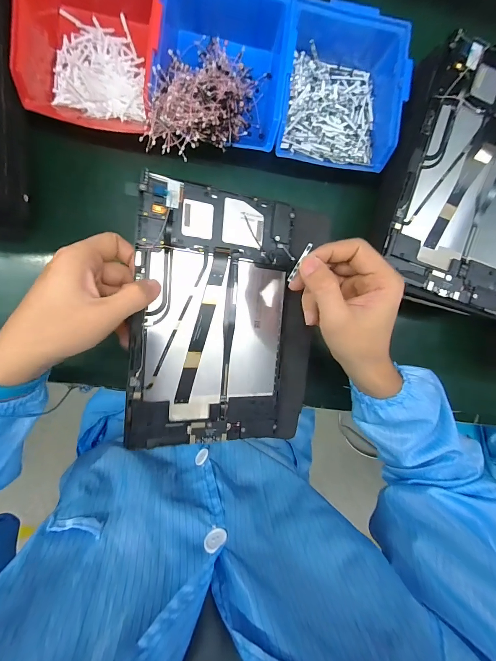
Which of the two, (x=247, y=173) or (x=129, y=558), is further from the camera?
(x=247, y=173)

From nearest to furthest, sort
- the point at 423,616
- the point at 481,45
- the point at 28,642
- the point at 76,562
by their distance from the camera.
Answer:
the point at 28,642 < the point at 423,616 < the point at 76,562 < the point at 481,45

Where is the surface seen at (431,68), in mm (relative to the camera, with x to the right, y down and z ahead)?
(179, -256, 295)

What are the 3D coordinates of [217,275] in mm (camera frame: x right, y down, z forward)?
(-28, -51, 282)

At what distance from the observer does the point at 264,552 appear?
257mm

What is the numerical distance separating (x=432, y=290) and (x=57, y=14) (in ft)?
1.543

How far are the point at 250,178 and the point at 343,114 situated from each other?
0.405 ft

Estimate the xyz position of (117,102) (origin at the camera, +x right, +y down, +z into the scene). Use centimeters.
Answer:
(-13.4, -23.4, 31.1)

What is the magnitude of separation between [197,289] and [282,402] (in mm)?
150

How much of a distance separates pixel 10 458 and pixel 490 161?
53.5cm

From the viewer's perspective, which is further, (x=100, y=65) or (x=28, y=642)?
(x=100, y=65)

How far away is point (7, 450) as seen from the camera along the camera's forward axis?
26.4cm

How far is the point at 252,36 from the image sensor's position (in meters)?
0.324

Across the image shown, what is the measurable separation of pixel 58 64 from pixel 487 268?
1.592ft

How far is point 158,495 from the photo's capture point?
28.5 cm

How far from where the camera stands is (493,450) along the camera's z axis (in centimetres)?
70.5

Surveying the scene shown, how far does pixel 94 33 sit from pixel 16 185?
18.4cm

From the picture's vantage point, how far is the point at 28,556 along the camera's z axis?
22.5cm

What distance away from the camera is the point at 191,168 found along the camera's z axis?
1.141 ft

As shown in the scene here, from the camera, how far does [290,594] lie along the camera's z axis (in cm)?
22.9

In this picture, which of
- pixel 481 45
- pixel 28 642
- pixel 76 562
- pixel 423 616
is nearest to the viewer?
pixel 28 642

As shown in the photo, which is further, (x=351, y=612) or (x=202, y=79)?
(x=202, y=79)

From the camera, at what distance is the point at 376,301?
0.246m
